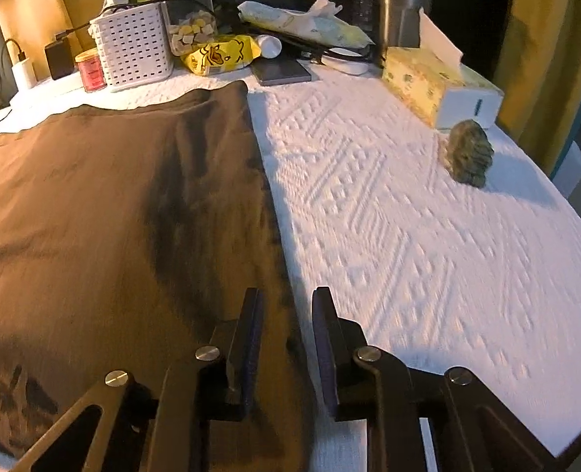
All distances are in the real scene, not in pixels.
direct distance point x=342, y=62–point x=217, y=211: 27.3 centimeters
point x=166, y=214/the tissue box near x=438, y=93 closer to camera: point x=166, y=214
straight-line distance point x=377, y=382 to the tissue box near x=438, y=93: 26.4 centimeters
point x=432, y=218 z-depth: 18.7 centimeters
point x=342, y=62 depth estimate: 33.0 centimeters
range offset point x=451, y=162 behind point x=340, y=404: 15.1 centimeters
